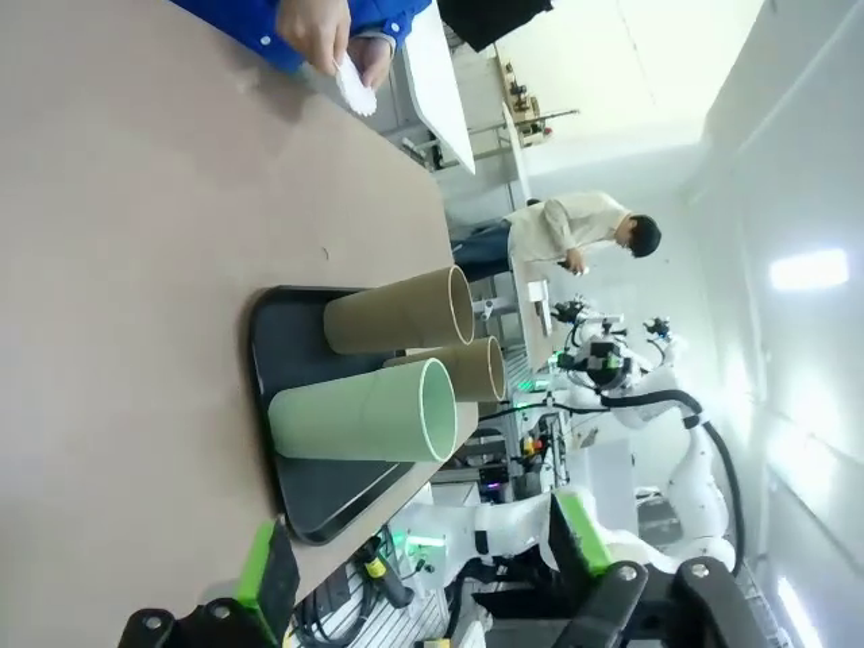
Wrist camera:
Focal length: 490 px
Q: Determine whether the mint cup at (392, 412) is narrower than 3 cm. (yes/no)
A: No
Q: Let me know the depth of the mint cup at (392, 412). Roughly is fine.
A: About 37 cm
